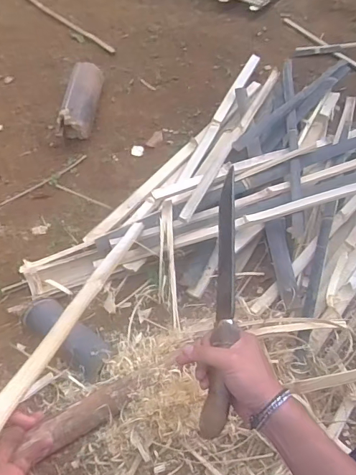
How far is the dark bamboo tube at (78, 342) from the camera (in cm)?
98.3
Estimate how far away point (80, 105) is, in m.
1.403
